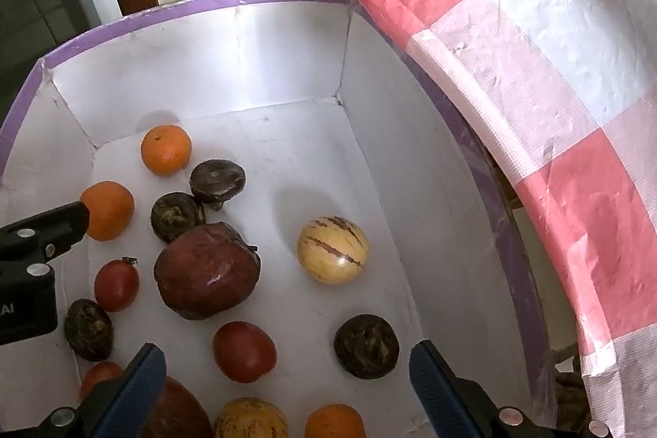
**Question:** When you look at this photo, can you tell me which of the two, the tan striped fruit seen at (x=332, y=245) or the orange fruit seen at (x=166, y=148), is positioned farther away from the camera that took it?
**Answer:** The orange fruit.

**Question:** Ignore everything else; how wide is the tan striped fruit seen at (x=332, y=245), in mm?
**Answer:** About 43 millimeters.

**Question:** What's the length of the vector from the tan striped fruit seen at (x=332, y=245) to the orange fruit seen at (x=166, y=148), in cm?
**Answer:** About 14.3 centimeters.

